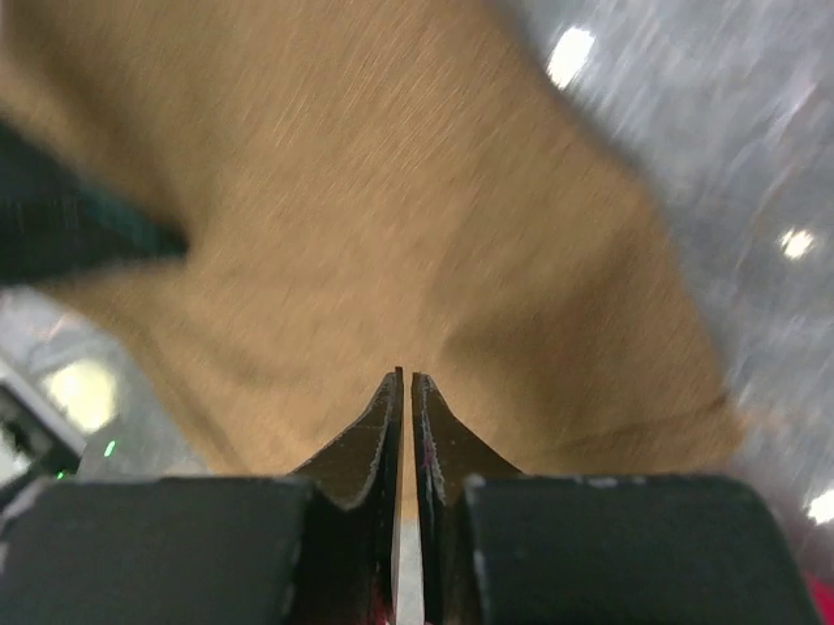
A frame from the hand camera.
Question: How far must the arm move sideways so the gripper is aligned with the cloth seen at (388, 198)?
Answer: left: 0.6 centimeters

Question: Forward gap along the gripper's pointing direction between gripper tips and the cloth?
Answer: 4.6 centimeters

